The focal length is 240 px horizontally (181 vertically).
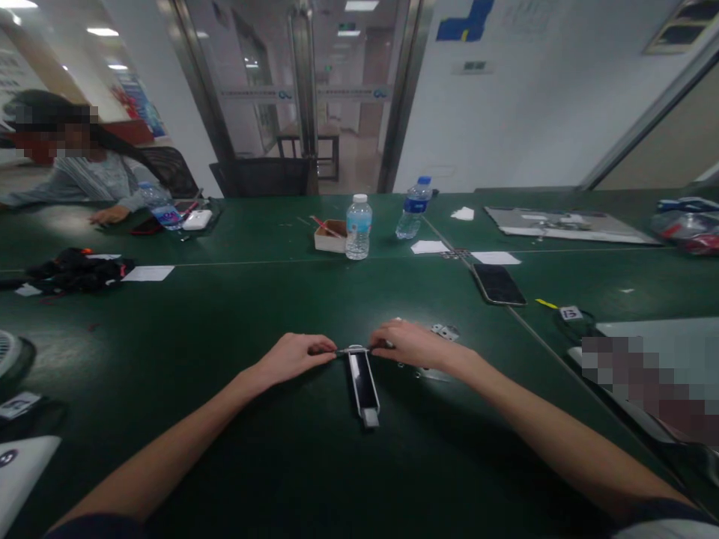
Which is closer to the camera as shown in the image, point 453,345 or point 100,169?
point 453,345

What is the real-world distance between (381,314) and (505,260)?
40.9 centimetres

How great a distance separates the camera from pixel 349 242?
0.652 meters

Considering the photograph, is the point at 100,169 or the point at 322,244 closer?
the point at 322,244

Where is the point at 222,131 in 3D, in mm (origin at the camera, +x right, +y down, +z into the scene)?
(-1340, -1784, 2198)

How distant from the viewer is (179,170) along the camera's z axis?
4.310 feet

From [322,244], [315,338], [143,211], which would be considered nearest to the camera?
[315,338]

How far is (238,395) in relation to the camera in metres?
0.269

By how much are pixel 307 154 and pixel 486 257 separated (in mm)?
2433

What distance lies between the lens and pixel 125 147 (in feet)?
3.278

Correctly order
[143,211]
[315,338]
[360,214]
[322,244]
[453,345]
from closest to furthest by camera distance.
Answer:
[453,345], [315,338], [360,214], [322,244], [143,211]

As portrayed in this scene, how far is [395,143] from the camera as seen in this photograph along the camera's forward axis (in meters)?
2.530

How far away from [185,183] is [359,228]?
4.594 ft

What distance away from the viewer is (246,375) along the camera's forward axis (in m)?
0.289

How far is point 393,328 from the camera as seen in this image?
353 mm

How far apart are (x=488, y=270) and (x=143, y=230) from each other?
3.688 ft

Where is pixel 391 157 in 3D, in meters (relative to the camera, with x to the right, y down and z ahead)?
(0.316, -1.582, 2.634)

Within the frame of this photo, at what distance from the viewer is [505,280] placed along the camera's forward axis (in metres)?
0.612

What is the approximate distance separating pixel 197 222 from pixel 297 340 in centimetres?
76.1

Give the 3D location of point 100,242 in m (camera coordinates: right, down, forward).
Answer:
(-0.878, -0.120, 0.698)

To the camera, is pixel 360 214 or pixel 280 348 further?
pixel 360 214

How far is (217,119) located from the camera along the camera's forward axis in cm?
210.1

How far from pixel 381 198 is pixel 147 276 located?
86.8 cm
